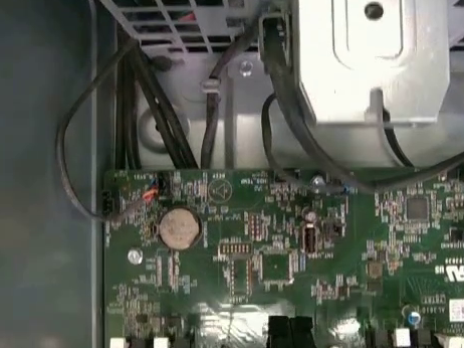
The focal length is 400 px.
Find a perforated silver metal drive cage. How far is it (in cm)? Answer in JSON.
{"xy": [371, 23], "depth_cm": 12.6}
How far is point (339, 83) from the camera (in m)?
0.13
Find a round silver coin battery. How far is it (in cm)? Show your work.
Pixel: (178, 226)
Endpoints: (159, 228), (201, 228)
Apparent span = 201 − 159 = 42 px
Actual span ≈ 2.1 cm
Distance = focal length × actual span ÷ apparent span = 400 × 2.1 ÷ 42 = 20.0 cm
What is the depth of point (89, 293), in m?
0.19
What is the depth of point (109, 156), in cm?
21.3
